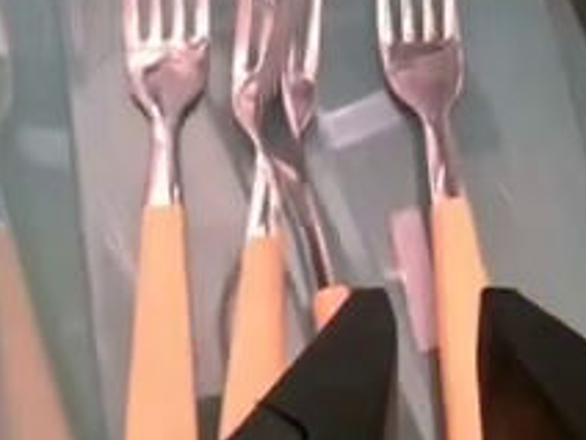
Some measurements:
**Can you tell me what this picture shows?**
Several metal forks with orange handles lie on a smooth grey-green surface, with dark gripper fingers reaching in from the bottom edge.

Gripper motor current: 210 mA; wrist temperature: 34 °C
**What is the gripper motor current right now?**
The gripper motor current is 210 mA.

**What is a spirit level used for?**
It is used to check whether a surface is perfectly horizontal or vertical.

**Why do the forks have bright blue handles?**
Their handles aren't blue; they're orange.

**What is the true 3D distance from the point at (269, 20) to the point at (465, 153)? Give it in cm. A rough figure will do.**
7 cm

